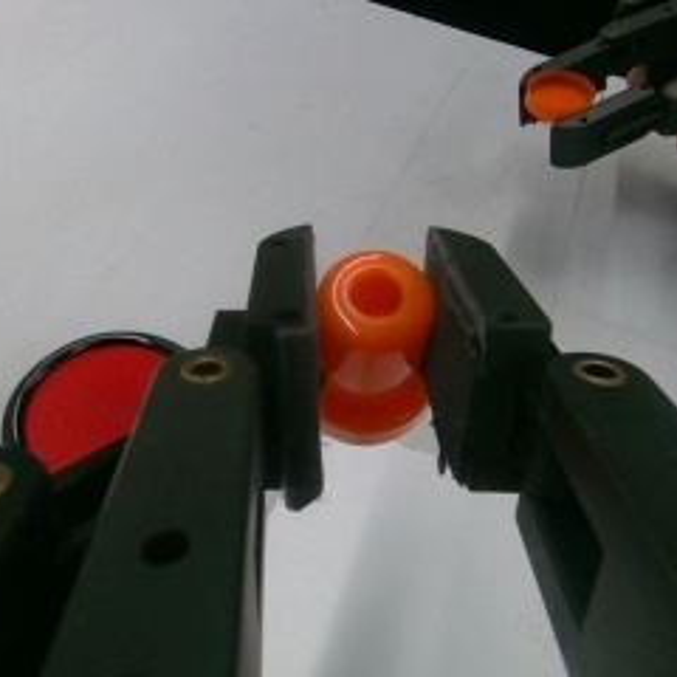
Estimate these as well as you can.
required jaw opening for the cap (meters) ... 0.027
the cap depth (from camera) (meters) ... 0.249
